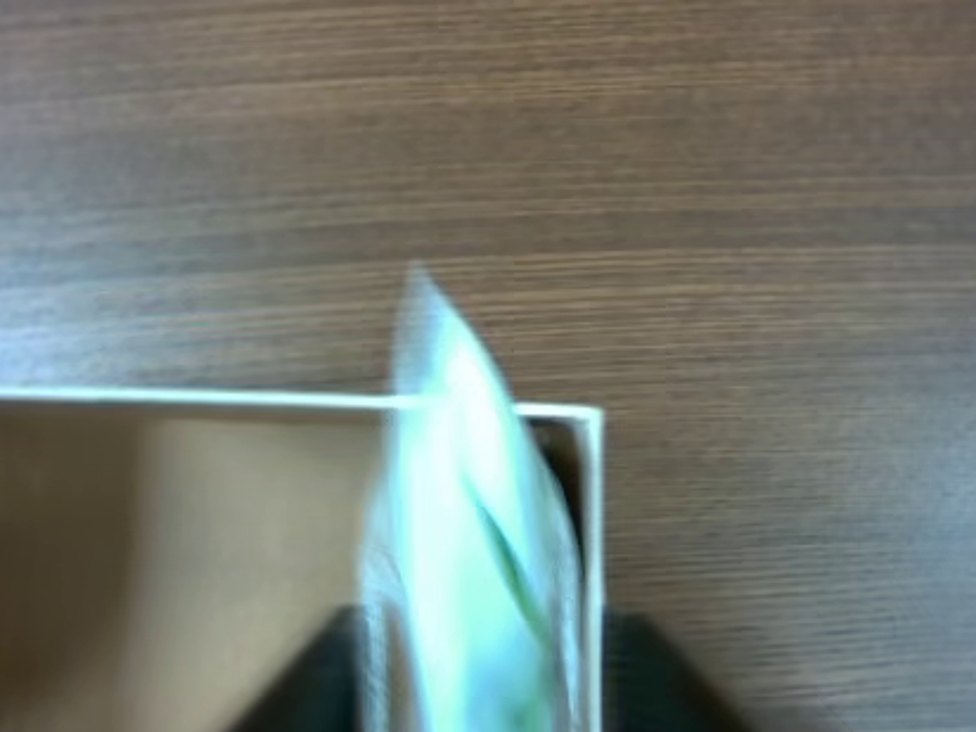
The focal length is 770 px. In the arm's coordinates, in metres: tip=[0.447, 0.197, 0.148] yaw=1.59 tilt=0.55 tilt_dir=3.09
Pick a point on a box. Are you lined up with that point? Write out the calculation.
Box: pixel (58, 555)
Spot straight below the gripper: (486, 529)
Gap right in the picture ≈ -0.136 m
Gap up in the picture ≈ -0.009 m
Picture right, in the arm's axes = (cos(yaw), sin(yaw)) = (cos(1.59), sin(1.59)) = (-0.019, 1.000)
Picture up, in the arm's axes = (-sin(yaw), cos(yaw)) = (-1.000, -0.019)
Move = gap right * picture right + gap up * picture up = -0.136 * (-0.019, 1.000) + (-0.009) * (-1.000, -0.019) = (0.012, -0.136) m
Goal = tip + move = (0.447, 0.197) + (0.012, -0.136) = (0.459, 0.061) m
Distance to move = sqrt(0.012^2 + (-0.136)^2) = 0.137 m
Lined up (within 0.02 m)? 0.137 >= 0.02, so no
